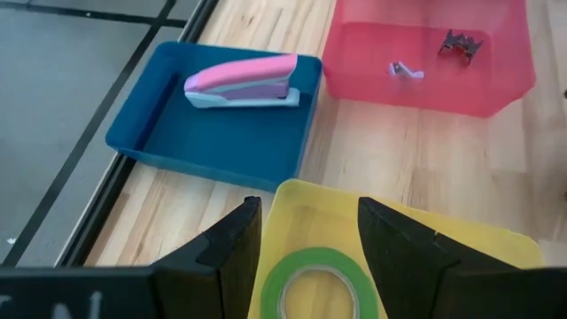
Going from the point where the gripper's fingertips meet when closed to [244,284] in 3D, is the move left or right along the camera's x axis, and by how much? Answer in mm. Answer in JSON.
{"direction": "left", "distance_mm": 22}

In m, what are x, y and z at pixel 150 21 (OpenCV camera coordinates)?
(-0.904, -0.937, 1.893)

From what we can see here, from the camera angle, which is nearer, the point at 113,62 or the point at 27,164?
the point at 27,164

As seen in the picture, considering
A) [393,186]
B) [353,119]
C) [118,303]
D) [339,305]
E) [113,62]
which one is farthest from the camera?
[113,62]

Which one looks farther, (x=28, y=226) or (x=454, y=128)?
(x=28, y=226)

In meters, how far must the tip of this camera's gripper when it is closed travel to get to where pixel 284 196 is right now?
0.210

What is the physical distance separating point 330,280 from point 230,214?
10.72 inches

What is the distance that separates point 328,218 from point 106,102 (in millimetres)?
1719

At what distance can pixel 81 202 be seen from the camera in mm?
1375

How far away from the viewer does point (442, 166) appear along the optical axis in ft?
1.215

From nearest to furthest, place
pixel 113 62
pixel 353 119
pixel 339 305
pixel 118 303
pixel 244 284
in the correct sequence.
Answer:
pixel 118 303 → pixel 244 284 → pixel 339 305 → pixel 353 119 → pixel 113 62

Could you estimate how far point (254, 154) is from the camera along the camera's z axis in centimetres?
40.7

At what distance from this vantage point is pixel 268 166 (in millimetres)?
396

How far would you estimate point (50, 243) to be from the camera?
4.270 ft

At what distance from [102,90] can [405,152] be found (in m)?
1.837

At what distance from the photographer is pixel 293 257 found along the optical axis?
0.318m

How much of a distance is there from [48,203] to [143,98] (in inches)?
54.96

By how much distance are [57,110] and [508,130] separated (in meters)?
2.075

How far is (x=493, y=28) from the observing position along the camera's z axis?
0.440m

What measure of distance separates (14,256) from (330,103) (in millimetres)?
1642

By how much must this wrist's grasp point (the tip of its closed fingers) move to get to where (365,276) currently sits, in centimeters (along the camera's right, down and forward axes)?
(7.4, 10.2, 19.3)

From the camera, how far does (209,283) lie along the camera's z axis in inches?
2.16

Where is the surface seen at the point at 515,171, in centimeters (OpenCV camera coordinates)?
(28.9, 1.1, 35.7)

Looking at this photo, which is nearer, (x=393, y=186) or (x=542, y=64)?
(x=393, y=186)

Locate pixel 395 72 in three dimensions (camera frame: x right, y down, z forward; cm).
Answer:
(16.4, -13.5, 42.8)

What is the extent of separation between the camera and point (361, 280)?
30.1 cm

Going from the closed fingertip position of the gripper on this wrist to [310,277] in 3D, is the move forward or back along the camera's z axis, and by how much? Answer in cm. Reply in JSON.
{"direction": "forward", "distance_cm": 21.7}
